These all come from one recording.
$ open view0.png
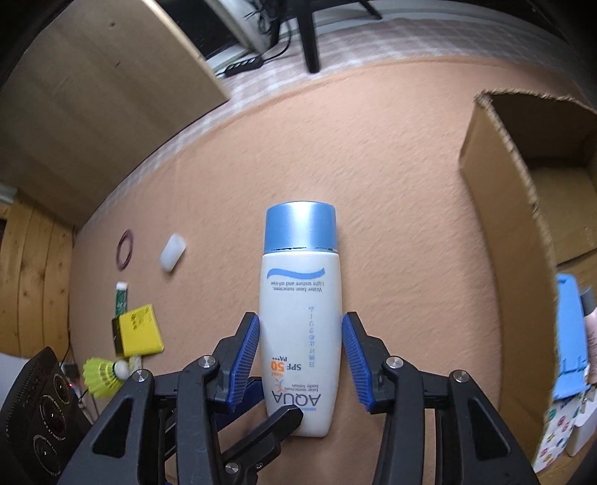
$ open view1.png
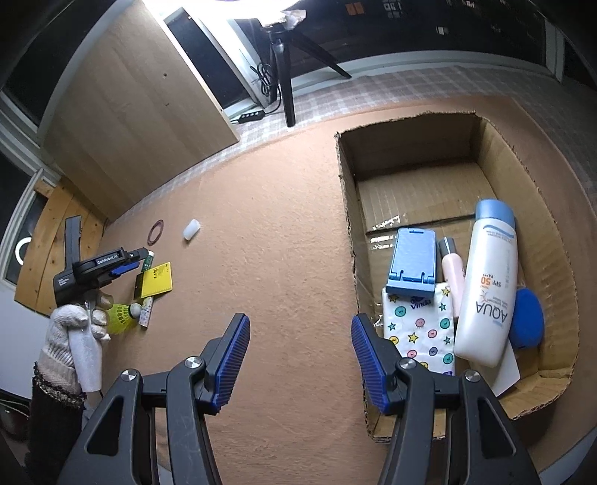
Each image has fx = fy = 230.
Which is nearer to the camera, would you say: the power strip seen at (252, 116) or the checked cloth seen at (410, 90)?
The checked cloth is nearer.
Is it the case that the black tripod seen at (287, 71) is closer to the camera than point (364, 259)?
no
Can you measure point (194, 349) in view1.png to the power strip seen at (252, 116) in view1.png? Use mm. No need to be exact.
Roughly 447 mm in a straight line.
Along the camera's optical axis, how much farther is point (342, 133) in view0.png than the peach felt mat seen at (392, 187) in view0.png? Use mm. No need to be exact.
About 23 mm further away.
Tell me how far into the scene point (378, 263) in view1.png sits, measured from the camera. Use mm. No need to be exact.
Its depth is about 198 mm.
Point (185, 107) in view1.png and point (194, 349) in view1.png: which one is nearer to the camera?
Point (194, 349) in view1.png is closer.
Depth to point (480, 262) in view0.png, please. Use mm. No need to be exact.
Maybe 107 mm.
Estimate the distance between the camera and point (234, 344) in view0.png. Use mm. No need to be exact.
90 mm.
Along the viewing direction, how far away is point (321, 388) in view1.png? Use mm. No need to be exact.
Roughly 178 mm.
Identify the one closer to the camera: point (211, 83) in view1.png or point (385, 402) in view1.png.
Point (385, 402) in view1.png, it seems.
